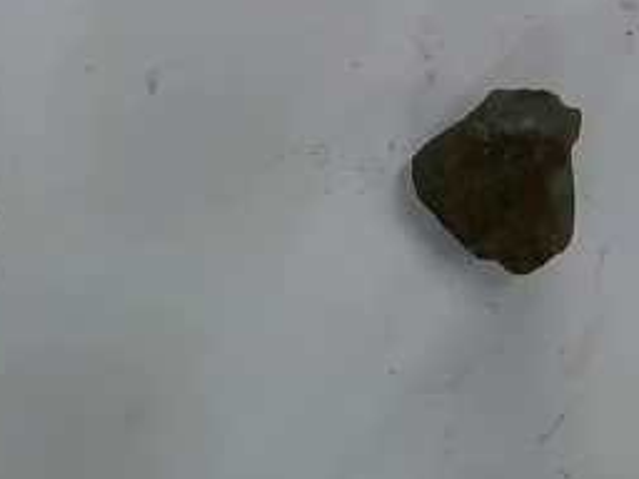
How much distance separates the camera from the dark rock near (x=500, y=175)?
=> 14.3 centimeters
Width of the dark rock near (x=500, y=175) please.
=> 2.7 centimeters
